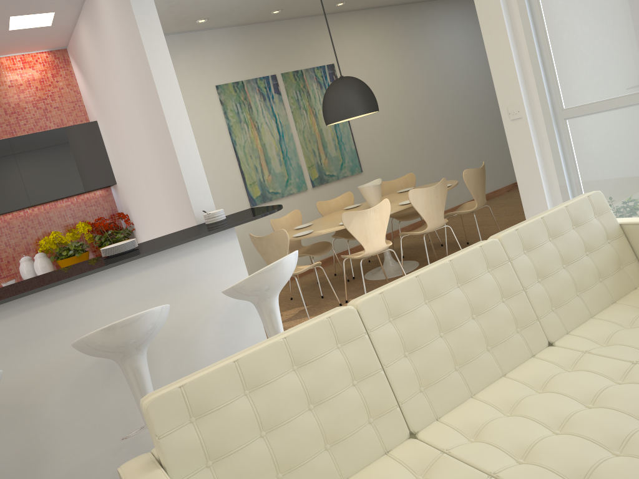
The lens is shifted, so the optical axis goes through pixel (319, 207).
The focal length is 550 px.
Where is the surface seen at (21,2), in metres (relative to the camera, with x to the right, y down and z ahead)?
(-2.32, -1.59, 4.30)

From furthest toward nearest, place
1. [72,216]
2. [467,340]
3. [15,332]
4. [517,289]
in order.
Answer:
1. [72,216]
2. [15,332]
3. [517,289]
4. [467,340]

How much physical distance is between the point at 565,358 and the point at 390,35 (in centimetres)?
651

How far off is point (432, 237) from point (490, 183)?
2198 mm

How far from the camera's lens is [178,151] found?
12.3 ft

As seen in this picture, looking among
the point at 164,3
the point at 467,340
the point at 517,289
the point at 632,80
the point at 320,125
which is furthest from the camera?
the point at 320,125

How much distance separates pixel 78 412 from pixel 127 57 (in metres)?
2.48

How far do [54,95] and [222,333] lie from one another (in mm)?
3761

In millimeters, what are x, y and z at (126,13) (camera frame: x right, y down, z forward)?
(-1311, -1318, 3761)

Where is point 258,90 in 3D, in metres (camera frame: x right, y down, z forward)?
(-0.75, -1.43, 6.80)

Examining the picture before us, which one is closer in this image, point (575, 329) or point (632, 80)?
point (575, 329)

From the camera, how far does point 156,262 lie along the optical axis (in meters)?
3.03

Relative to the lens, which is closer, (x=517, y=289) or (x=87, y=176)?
(x=517, y=289)

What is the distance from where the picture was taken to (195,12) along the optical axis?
18.8ft

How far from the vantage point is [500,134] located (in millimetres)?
8986

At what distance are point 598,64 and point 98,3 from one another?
3834 millimetres

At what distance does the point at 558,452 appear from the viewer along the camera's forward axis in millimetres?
1638

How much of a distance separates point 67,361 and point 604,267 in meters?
2.66

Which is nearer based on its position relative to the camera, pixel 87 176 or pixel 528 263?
pixel 528 263

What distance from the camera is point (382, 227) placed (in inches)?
197

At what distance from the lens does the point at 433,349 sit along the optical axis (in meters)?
2.06

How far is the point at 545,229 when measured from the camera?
252 cm

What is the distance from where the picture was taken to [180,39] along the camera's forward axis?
6353 mm
